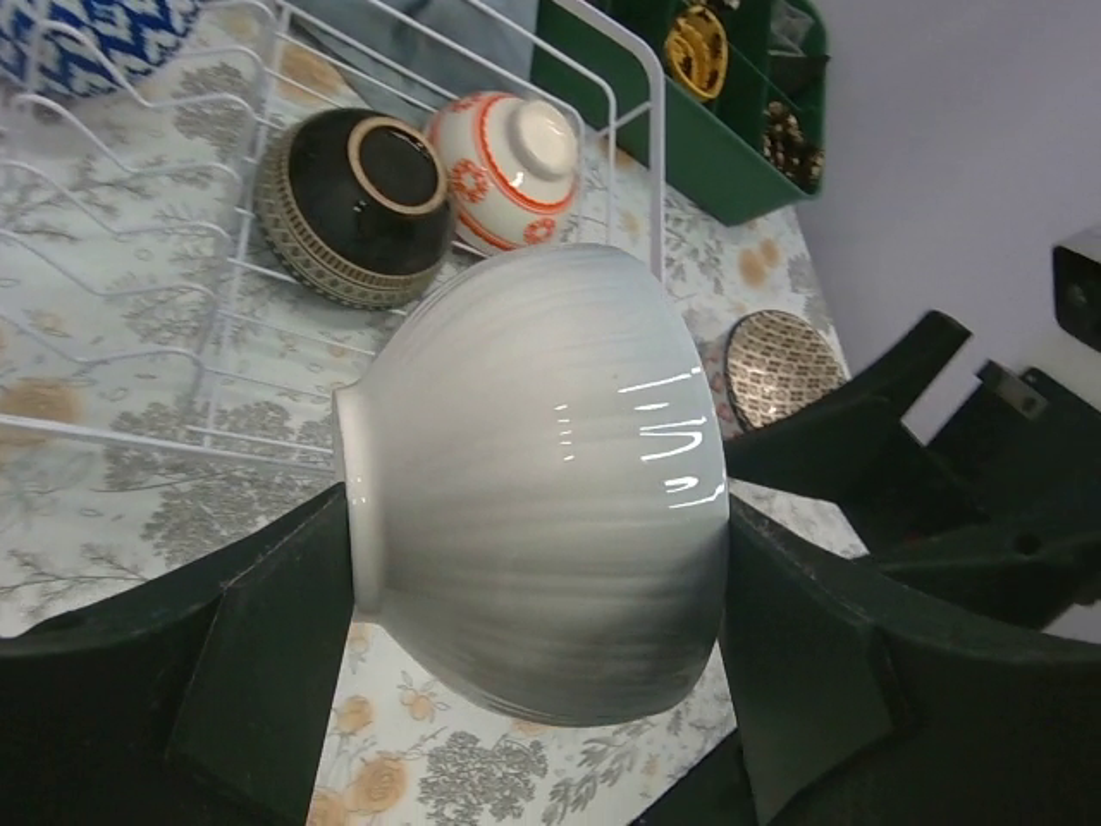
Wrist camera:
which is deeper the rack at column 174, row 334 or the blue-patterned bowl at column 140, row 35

The rack is the farther one.

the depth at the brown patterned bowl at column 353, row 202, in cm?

It's 32.7 cm away.

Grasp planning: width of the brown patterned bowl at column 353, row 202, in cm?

My estimate is 10.1 cm.

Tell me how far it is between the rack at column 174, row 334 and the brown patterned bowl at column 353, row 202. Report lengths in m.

Straight line: 0.115 m.

